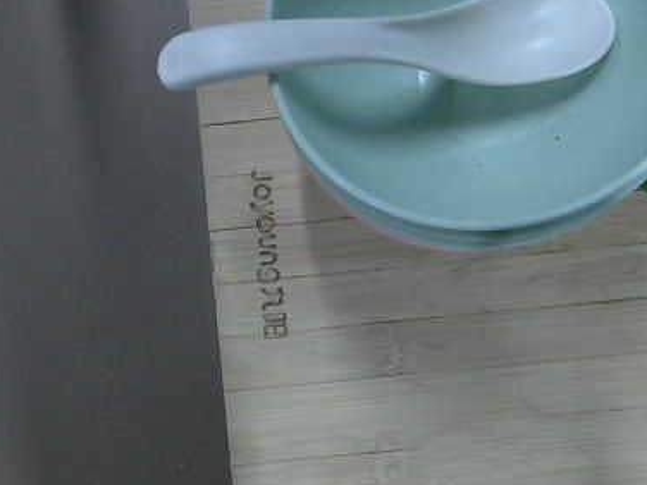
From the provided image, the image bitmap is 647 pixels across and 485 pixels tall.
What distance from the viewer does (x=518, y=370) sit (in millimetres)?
328

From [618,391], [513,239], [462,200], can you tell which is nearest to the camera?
[513,239]

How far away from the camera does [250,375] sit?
0.33 meters

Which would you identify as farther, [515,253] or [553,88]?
[515,253]

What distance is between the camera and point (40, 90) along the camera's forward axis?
0.35 m

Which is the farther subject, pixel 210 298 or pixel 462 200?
pixel 210 298

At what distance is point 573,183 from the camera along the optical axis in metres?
0.24

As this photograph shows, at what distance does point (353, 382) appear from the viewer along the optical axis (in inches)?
12.96

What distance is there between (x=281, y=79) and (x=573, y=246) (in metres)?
0.15

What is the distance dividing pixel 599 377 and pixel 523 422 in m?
0.04

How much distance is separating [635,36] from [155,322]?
0.714 ft

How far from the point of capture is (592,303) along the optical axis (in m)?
0.33

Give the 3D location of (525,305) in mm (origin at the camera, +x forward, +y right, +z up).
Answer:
(329, 84, -26)

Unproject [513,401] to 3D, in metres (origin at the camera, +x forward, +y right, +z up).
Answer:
(0.328, 0.078, -0.066)

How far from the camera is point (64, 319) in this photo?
344 millimetres

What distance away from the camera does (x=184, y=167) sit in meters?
0.34

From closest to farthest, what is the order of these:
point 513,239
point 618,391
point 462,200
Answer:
point 513,239, point 462,200, point 618,391

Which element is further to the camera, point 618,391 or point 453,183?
point 618,391

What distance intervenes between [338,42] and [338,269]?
11.5 centimetres

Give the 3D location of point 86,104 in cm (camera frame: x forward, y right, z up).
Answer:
(34.8, -10.4, 6.1)

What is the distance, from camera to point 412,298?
330 mm

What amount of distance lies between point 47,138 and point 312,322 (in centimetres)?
14.1

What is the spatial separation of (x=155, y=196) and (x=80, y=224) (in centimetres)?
3.5
